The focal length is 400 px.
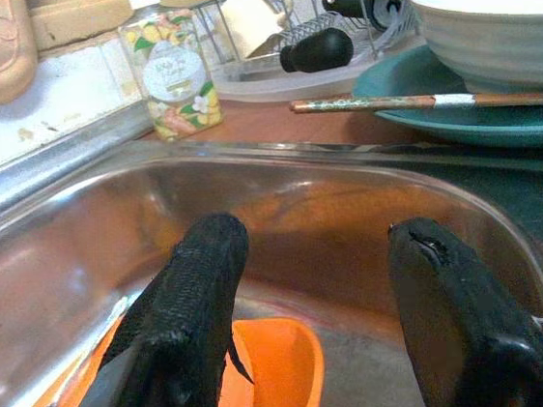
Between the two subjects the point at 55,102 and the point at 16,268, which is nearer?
the point at 16,268

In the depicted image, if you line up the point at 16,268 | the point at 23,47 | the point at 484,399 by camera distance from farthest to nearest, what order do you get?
the point at 23,47 > the point at 16,268 > the point at 484,399

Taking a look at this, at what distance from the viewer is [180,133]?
0.424 metres

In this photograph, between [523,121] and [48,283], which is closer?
[523,121]

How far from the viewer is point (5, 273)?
1.064 ft

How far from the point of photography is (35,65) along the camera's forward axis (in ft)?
1.324

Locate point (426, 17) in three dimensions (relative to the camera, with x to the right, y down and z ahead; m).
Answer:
(0.094, -0.112, 0.233)

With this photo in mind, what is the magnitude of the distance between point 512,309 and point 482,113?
0.218 m

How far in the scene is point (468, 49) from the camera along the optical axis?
8.83 inches

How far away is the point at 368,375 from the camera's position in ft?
0.962

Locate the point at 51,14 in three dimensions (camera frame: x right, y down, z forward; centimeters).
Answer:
(-24.1, -20.7, 42.9)

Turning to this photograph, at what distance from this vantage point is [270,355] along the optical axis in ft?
0.921

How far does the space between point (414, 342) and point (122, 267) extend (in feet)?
1.189

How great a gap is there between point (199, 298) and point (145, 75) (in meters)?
0.373

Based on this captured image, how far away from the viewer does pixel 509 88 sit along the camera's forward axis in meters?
0.233

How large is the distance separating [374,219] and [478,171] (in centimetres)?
7.4

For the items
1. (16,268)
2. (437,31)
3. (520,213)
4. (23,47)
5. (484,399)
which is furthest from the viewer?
(23,47)

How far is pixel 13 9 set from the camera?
1.240 ft

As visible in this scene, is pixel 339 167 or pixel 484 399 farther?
pixel 339 167

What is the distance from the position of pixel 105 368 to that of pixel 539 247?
0.172 m

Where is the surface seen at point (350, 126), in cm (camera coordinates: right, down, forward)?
(6.8, -6.6, 33.4)

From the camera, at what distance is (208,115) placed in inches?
16.88

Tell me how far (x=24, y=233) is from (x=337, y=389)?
28.7cm
